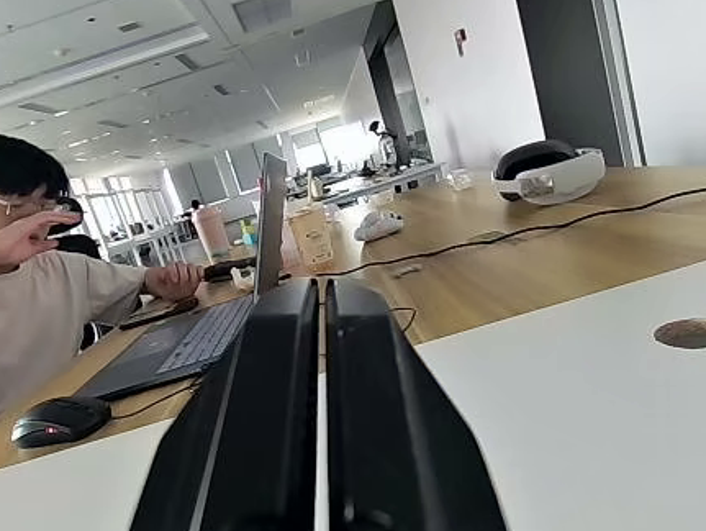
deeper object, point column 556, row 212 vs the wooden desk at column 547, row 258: point column 556, row 212
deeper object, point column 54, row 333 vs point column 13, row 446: point column 54, row 333
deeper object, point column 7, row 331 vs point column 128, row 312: point column 128, row 312
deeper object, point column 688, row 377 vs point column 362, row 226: point column 362, row 226
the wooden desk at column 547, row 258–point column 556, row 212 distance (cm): 23.9
